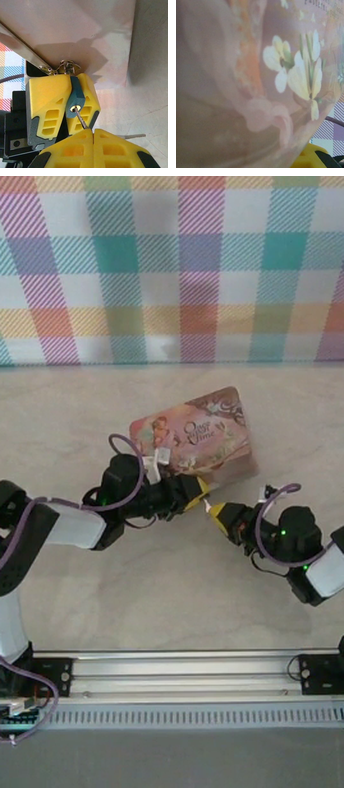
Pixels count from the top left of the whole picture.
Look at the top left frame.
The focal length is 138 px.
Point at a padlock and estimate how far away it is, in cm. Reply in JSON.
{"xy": [75, 97], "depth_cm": 9.8}
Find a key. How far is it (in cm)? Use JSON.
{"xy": [81, 121], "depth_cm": 10.8}
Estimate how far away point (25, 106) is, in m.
0.15
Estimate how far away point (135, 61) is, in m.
0.21
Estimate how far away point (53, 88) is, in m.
0.10
